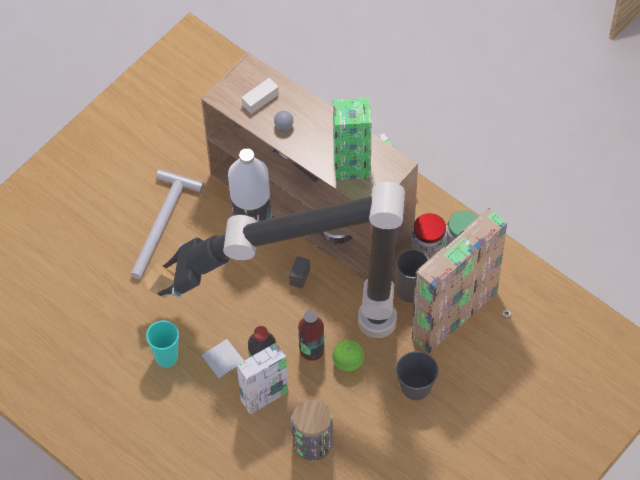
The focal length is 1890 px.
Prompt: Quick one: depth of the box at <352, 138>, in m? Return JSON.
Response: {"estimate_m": 3.89}

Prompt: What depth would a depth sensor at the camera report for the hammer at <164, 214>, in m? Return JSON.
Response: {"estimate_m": 4.32}

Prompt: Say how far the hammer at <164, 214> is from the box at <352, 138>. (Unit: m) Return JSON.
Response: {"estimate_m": 0.62}

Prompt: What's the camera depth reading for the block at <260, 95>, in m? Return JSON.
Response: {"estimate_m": 4.10}

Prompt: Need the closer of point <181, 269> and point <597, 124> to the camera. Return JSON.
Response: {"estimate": "point <181, 269>"}

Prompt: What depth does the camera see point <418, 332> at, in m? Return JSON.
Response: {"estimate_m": 4.13}

